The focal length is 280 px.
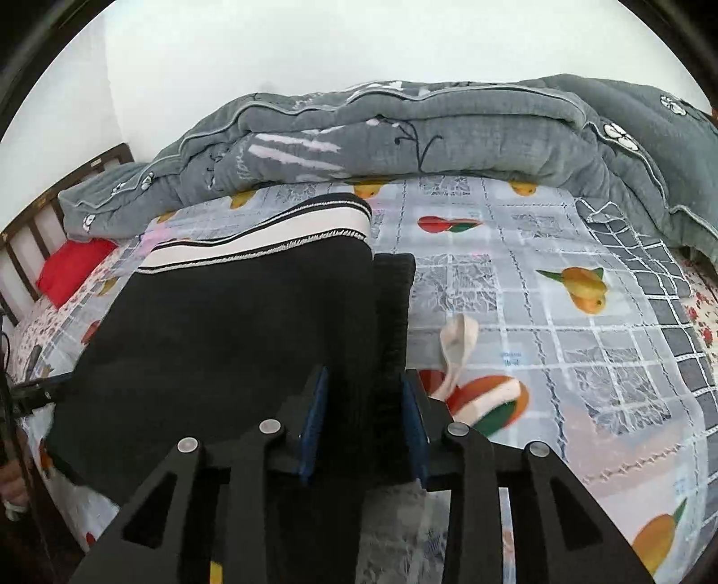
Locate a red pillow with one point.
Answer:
(76, 265)

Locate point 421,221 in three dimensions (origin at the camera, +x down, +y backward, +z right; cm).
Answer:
(-10.7, -33.4, 7.2)

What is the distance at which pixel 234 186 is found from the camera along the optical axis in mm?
474

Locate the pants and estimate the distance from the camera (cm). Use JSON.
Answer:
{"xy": [225, 324], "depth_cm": 15.9}

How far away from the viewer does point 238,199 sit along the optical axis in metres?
0.47

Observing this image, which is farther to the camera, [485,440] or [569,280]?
[569,280]

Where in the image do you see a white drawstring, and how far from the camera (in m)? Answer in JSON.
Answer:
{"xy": [456, 351], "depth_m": 0.175}

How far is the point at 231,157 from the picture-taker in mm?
432

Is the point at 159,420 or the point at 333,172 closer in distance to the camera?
the point at 159,420

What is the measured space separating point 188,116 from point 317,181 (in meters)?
0.70

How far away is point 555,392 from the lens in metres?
0.14

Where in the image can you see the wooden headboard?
(40,238)

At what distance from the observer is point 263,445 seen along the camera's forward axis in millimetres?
66

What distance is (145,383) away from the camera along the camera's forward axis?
0.14m

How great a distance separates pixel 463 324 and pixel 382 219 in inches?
8.56

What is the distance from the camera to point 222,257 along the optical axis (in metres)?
0.20

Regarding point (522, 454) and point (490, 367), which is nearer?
point (522, 454)

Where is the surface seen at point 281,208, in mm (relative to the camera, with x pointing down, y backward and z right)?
(-162, -430, -139)

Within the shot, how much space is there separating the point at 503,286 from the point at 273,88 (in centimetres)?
76.8

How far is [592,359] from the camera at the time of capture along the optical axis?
0.15 meters

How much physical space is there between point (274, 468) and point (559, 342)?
0.20 m
